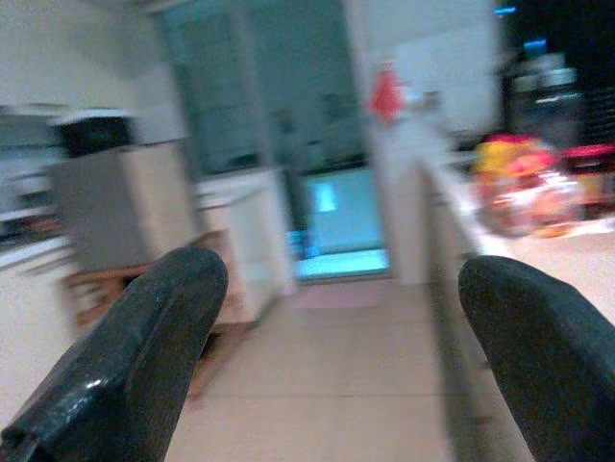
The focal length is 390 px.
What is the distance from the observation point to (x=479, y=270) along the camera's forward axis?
9.5 centimetres

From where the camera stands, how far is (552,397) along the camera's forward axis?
0.07 meters

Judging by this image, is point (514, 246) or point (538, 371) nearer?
point (538, 371)

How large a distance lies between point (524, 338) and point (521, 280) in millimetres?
12

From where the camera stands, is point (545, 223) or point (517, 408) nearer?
point (517, 408)

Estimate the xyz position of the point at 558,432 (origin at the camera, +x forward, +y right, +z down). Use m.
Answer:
(0.067, 0.043, 0.035)

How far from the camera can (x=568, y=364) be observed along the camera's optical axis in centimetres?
6.4

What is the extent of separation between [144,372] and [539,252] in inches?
21.22

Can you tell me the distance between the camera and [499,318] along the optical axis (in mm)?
85

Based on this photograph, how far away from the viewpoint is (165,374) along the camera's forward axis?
7.1 centimetres

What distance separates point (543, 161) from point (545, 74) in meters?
0.18

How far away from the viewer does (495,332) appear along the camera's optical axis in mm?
87

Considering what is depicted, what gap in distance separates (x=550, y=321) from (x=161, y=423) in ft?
0.23

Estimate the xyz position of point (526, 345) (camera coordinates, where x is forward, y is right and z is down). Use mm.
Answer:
(75, 41, 22)

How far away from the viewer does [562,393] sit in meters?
0.07

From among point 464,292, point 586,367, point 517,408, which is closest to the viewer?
point 586,367

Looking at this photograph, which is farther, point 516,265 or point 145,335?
point 516,265

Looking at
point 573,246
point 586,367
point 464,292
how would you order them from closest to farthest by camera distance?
1. point 586,367
2. point 464,292
3. point 573,246

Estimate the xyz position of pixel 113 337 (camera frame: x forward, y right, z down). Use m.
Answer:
(0.061, -0.031, 0.016)

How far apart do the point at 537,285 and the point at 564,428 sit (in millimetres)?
25

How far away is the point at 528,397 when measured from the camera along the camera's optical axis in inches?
2.99

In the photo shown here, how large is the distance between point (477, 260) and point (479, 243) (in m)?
0.53

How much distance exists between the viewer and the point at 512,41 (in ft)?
2.56
